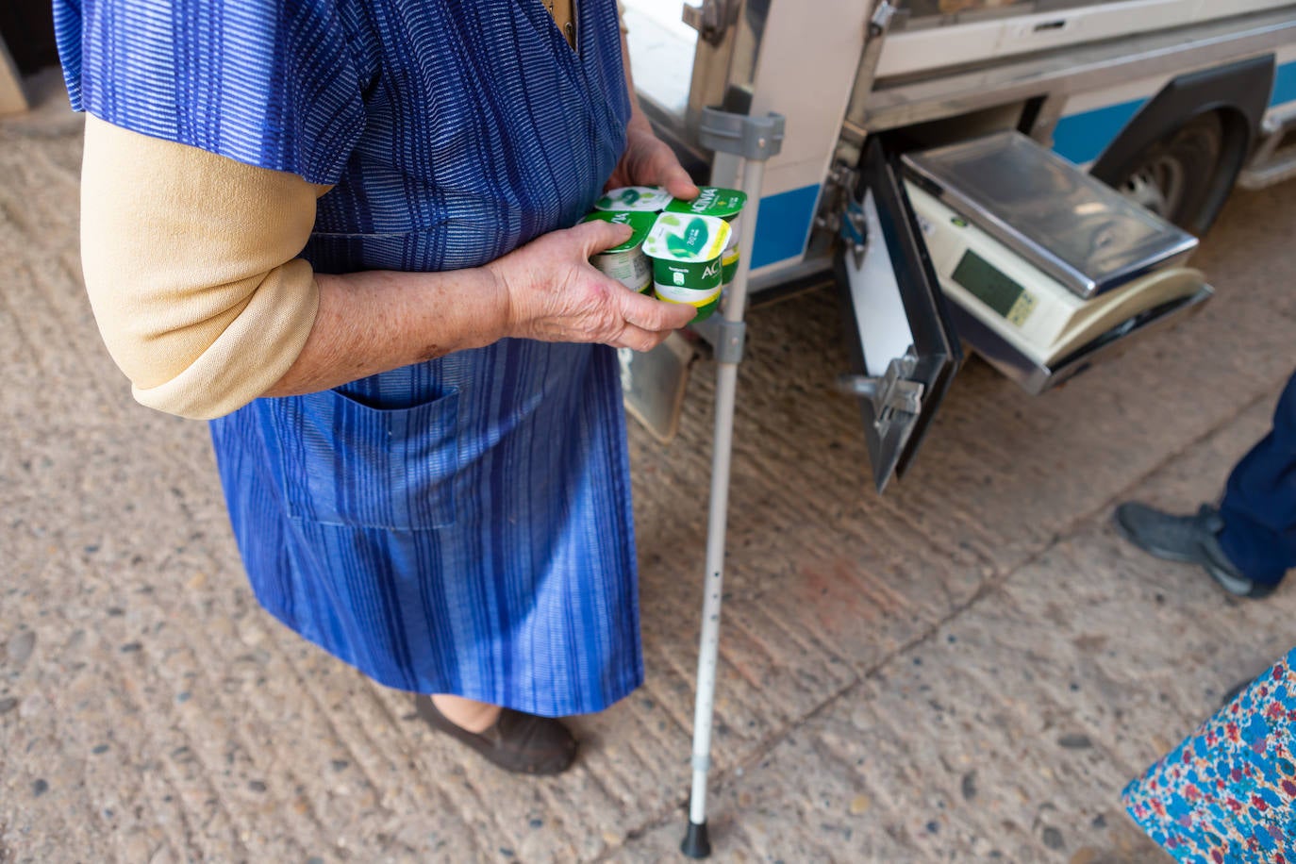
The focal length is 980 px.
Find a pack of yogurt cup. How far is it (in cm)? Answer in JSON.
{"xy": [672, 243], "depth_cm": 80.4}
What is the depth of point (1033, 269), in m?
1.147
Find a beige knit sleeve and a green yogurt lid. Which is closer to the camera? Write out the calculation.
Beige knit sleeve: pixel (193, 270), depth ≈ 58.8 cm
Green yogurt lid: pixel (687, 239), depth ≈ 80.7 cm
Depths: 58.8 < 80.7
Closer to the camera: beige knit sleeve
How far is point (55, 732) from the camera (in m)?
1.164
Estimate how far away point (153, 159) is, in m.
0.559
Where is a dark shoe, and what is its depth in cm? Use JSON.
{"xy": [511, 739], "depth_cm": 117.3}
